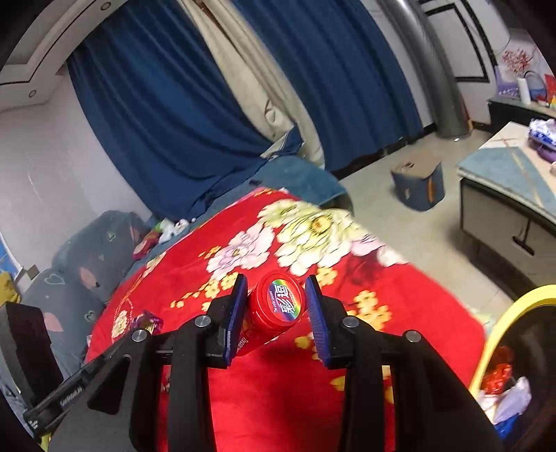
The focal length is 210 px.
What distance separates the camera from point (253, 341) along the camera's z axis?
0.122m

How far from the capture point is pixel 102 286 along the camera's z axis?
105.8 cm

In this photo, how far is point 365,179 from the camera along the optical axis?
1.661 metres

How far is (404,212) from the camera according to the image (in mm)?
1122

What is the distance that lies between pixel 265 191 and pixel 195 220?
2.587 feet

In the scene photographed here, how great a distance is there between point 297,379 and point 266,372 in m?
0.040

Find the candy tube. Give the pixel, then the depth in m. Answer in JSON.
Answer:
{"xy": [274, 313], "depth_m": 0.105}

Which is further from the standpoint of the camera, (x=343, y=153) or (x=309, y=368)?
(x=343, y=153)

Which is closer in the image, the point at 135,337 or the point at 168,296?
the point at 135,337

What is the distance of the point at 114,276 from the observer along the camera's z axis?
1.194 meters

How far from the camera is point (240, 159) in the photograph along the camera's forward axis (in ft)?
5.420

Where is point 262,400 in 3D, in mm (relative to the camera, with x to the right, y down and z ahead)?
(-14, 170, 161)

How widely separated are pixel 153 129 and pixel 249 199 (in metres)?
1.342

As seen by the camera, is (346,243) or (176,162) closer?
(346,243)

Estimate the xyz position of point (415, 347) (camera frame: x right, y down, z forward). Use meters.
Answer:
(0.053, 0.045, 0.059)

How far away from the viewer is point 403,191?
108.5cm

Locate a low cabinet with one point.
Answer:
(507, 216)

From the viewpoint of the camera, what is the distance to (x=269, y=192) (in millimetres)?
654

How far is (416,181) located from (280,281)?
1.153 metres
